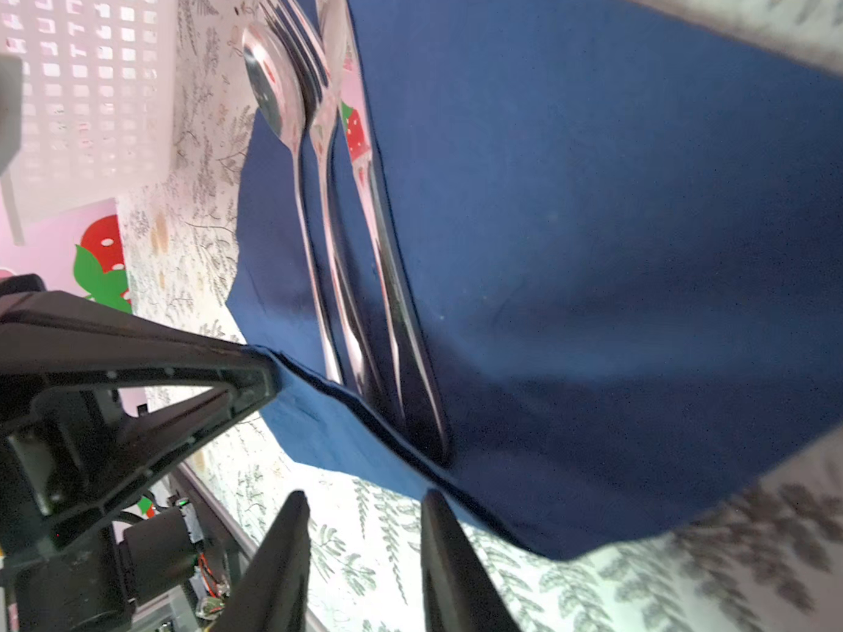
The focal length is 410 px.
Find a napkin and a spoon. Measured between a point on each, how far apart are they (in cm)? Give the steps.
Napkin: at (673, 213), depth ≈ 7.6 cm
Spoon: at (271, 73), depth ≈ 16.3 cm
Difference in the image plane ≈ 11.5 cm
Depth difference = 16.3 − 7.6 = 8.7 cm
Straight-line distance = √(difference in the image plane² + depth difference²) = √(11.5² + 8.7²) = 14.4 cm
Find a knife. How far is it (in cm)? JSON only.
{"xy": [422, 414], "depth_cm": 13.4}
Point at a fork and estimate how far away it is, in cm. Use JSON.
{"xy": [288, 20], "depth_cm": 15.8}
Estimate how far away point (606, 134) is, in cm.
8.3
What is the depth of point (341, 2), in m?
0.14
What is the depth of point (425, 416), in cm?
13.3
